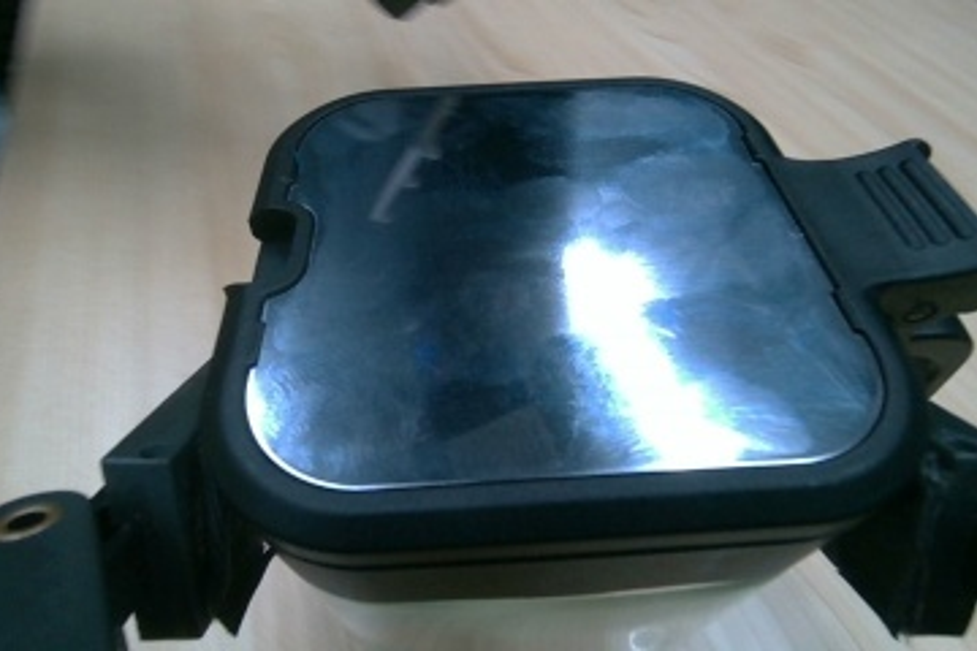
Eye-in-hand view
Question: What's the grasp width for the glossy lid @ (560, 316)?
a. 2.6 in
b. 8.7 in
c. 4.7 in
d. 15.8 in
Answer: a. 2.6 in

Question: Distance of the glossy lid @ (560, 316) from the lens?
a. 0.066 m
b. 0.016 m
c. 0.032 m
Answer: a. 0.066 m

